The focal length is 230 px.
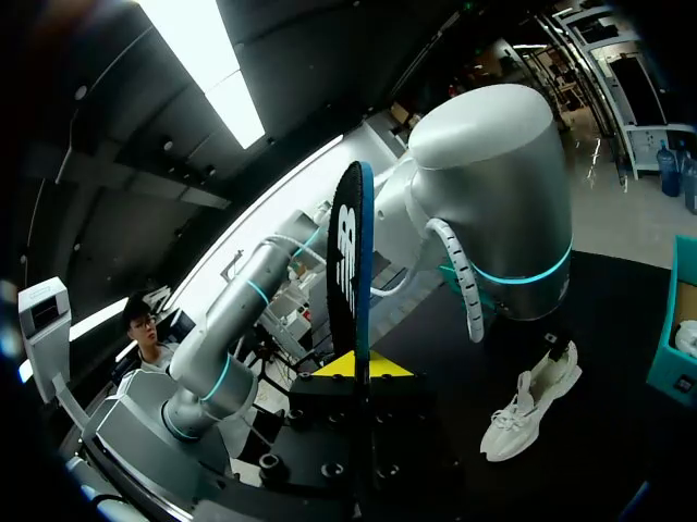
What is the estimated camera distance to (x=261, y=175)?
13.815ft

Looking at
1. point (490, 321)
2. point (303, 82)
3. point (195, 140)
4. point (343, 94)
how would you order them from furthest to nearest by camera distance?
1. point (343, 94)
2. point (303, 82)
3. point (195, 140)
4. point (490, 321)

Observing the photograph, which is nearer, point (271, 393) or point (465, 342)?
point (465, 342)

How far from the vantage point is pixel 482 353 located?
55.0cm

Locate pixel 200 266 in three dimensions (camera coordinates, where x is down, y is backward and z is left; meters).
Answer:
(-0.022, -4.229, 3.666)

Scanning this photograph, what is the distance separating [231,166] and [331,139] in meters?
2.16

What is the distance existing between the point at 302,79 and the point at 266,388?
5062 millimetres

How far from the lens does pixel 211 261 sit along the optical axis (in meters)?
4.30

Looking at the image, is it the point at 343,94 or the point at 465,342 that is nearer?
the point at 465,342

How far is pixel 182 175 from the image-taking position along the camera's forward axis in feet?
7.22

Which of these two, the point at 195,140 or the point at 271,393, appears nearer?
the point at 195,140

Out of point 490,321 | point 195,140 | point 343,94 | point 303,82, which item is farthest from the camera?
point 343,94

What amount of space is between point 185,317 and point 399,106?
5126 millimetres

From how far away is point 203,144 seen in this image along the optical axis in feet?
7.50

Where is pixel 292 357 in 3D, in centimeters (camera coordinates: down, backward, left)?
(87.8, -205.5, 69.8)

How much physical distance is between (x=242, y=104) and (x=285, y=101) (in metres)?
2.31

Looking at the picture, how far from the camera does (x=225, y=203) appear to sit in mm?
4017

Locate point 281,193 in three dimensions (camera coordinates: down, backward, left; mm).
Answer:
(-1579, -4426, 1724)

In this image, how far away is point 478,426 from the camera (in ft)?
1.25

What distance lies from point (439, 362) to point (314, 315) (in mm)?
1369

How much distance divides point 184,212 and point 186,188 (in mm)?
1653

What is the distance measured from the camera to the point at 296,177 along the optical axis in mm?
4436

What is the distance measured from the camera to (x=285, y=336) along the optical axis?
6.749ft
